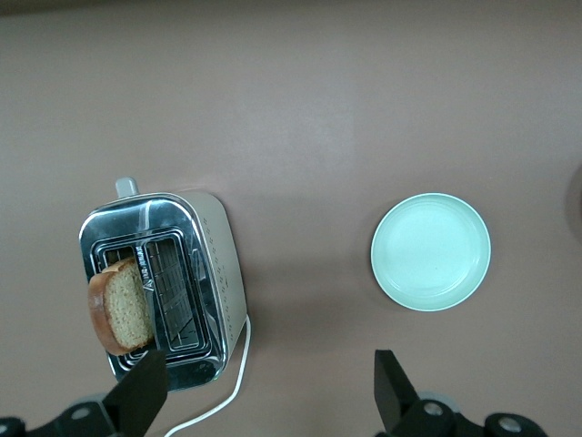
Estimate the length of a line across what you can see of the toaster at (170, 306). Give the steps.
Actual size ≈ 24.6 cm
Opposite edges: (145, 194), (189, 387)
Size in pixels = √((189 - 145)² + (387 - 194)²) = 198 px
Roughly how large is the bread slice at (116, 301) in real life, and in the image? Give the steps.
Actual size ≈ 10.2 cm
Opposite edges: (108, 267), (129, 351)
Size in pixels = √((129 - 108)² + (351 - 267)²) = 87 px
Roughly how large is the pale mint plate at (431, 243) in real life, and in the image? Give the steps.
Actual size ≈ 19.9 cm
Opposite edges: (371, 252), (490, 252)
Size in pixels = 490 - 371 = 119 px
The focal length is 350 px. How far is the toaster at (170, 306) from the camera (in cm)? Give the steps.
Distance = focal length · actual size / size in pixels = 350 · 24.6 / 198 = 43.5 cm
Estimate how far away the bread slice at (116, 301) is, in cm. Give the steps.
Distance = focal length · actual size / size in pixels = 350 · 10.2 / 87 = 41.0 cm
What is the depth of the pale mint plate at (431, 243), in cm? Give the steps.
Distance = focal length · actual size / size in pixels = 350 · 19.9 / 119 = 58.5 cm
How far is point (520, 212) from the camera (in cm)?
59.5
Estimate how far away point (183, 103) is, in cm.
58.3
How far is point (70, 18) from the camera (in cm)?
57.0
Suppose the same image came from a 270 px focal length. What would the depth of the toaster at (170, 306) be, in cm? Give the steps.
Distance = focal length · actual size / size in pixels = 270 · 24.6 / 198 = 33.5 cm
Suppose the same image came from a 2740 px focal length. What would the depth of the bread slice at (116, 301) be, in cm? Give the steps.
Distance = focal length · actual size / size in pixels = 2740 · 10.2 / 87 = 321.2 cm
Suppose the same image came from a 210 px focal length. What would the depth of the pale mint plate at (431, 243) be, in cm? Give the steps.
Distance = focal length · actual size / size in pixels = 210 · 19.9 / 119 = 35.1 cm
